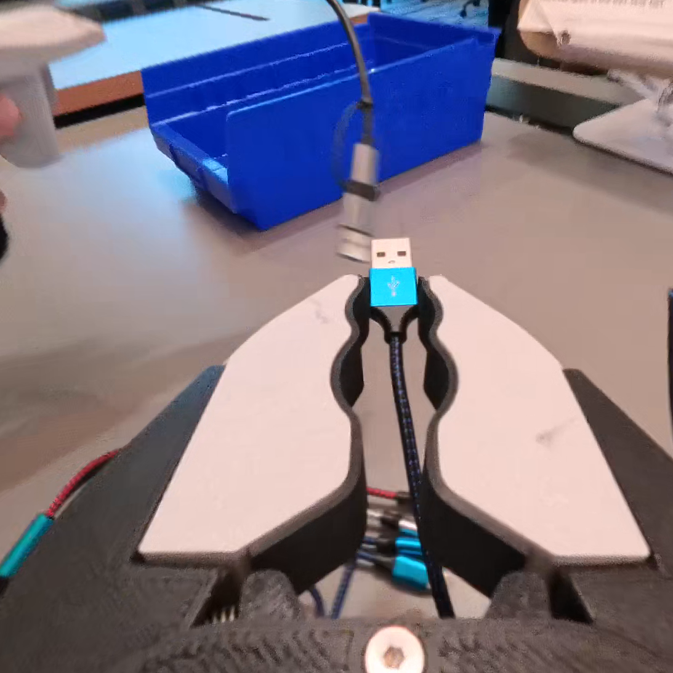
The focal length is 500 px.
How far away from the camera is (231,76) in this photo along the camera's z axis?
0.53 metres

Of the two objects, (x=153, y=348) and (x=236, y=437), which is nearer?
(x=236, y=437)

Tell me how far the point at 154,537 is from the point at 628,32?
453 millimetres

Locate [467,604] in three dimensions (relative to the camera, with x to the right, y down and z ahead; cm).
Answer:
(5.2, 10.3, 19.2)

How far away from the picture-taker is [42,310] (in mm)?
391

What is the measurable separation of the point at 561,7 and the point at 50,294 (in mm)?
472

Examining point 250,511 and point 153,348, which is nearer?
point 250,511

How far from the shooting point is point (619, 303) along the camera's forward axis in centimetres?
29.5

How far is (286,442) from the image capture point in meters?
0.08

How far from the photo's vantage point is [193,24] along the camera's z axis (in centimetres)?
98.6

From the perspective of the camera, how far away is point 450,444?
0.257 ft

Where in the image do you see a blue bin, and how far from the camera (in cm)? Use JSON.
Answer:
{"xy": [315, 119], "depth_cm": 38.8}

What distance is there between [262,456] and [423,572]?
0.14 meters

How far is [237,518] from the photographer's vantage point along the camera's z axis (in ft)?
0.23

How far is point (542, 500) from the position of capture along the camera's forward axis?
68mm

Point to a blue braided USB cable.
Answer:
(392, 286)

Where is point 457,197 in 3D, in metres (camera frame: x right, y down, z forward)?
(0.109, -0.124, 0.424)

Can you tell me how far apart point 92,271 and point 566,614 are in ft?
1.42
